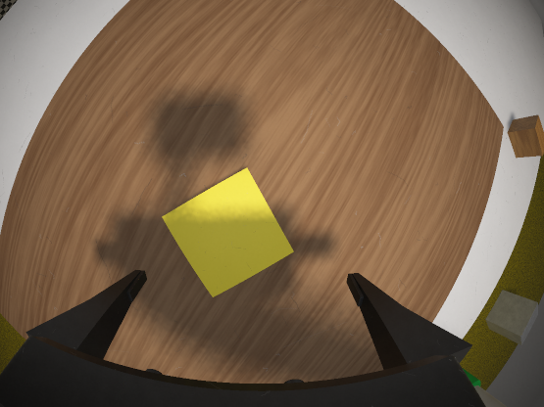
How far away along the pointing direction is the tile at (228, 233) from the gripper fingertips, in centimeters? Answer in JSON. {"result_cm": 4.1}
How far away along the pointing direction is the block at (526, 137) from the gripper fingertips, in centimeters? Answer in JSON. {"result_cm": 9.6}
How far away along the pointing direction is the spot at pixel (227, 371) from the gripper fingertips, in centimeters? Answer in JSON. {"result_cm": 1.3}
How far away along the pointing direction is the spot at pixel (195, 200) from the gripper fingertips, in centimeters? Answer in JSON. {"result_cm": 4.4}
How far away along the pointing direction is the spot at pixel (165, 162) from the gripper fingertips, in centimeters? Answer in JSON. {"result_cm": 5.4}
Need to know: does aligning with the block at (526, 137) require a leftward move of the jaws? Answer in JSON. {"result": false}
